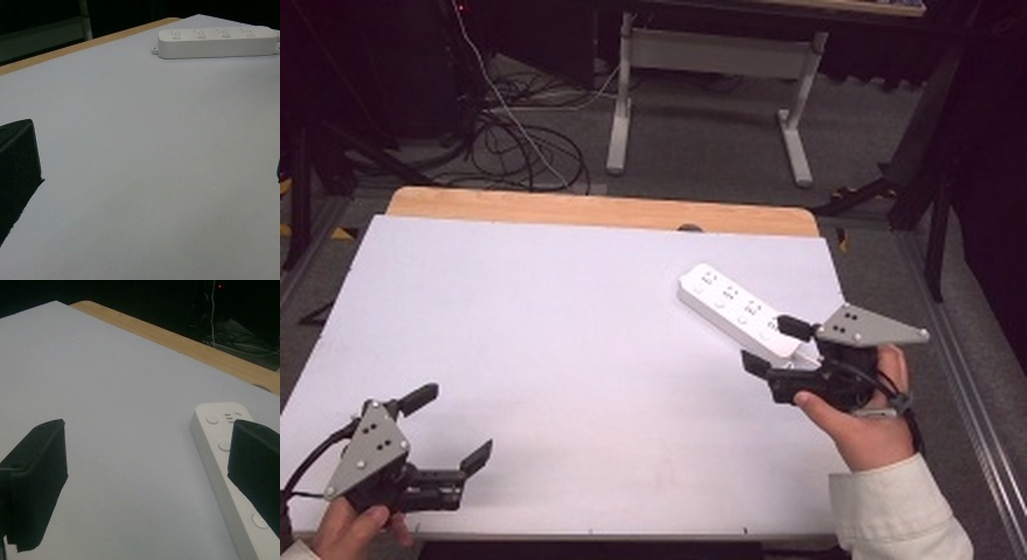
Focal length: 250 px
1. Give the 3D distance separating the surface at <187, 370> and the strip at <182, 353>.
7 centimetres
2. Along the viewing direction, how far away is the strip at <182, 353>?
50 centimetres
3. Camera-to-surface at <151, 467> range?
30 centimetres
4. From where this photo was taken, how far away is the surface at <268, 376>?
46 centimetres
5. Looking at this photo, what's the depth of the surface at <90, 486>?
27 centimetres
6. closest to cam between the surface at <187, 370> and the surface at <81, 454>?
the surface at <81, 454>
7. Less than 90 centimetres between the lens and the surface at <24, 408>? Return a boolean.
true
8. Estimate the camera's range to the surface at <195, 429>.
32 centimetres
